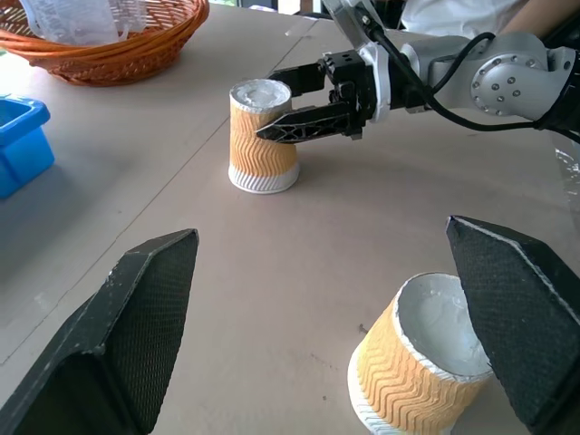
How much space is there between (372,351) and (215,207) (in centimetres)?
19.1

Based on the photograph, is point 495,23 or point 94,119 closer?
point 94,119

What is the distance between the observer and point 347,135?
1.032ft

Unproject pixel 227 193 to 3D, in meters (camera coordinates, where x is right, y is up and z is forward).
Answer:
(-0.059, 0.024, 0.335)

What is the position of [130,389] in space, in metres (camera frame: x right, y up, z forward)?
(-0.028, -0.030, 0.063)

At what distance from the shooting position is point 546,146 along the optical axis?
0.385m

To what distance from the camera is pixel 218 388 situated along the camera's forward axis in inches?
8.68

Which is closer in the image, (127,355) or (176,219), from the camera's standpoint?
(127,355)

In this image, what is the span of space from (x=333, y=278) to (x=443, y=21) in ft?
2.844

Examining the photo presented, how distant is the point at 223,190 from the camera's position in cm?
33.8

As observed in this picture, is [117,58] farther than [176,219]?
Yes

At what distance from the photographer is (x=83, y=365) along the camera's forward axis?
5.7 cm

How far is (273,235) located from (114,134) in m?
0.236

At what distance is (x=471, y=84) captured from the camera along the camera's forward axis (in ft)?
0.928

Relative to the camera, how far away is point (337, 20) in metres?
0.284

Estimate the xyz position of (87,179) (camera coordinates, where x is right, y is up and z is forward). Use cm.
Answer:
(-20.0, 3.9, 34.8)

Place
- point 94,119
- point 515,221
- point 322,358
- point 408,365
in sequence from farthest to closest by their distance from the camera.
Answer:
point 94,119, point 515,221, point 322,358, point 408,365

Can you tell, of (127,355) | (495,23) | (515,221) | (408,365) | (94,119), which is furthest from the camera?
(495,23)

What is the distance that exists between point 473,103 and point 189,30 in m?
0.376

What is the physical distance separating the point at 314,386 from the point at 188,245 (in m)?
0.167

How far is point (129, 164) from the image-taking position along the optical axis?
0.366 metres

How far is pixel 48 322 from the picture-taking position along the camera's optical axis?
24.9 cm

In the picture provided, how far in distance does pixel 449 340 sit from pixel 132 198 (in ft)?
0.946
